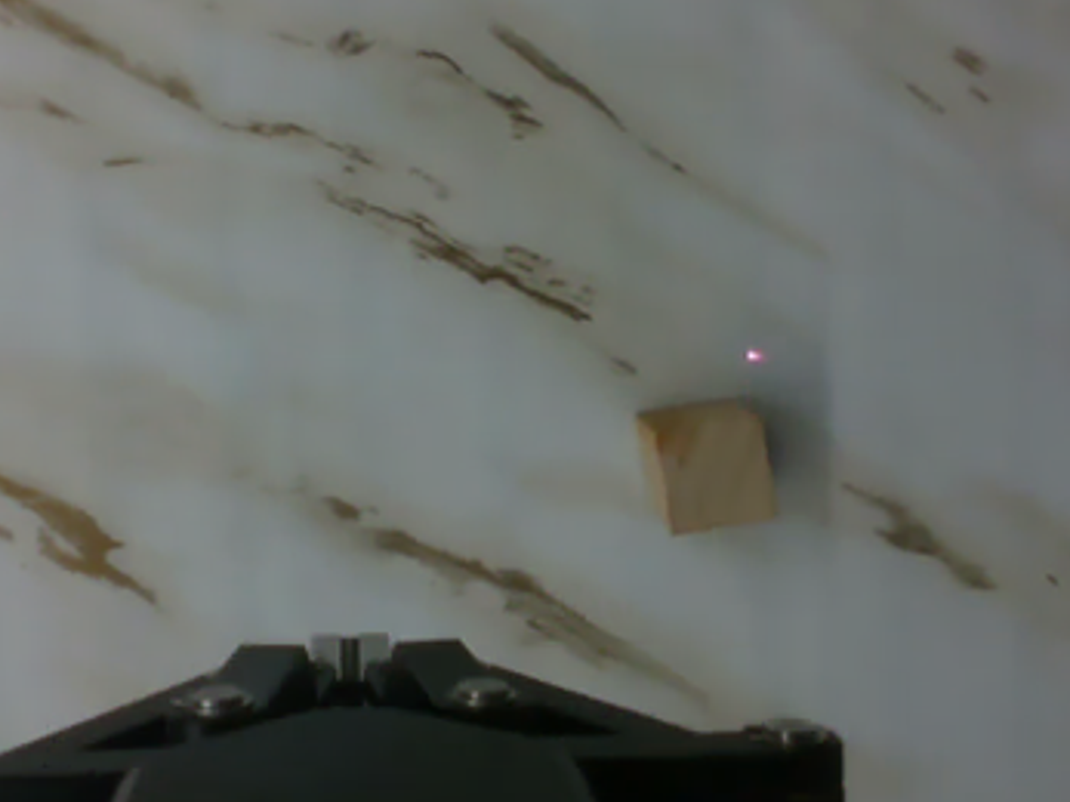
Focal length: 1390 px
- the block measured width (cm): 3.5
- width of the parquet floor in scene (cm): Parquet floor not found
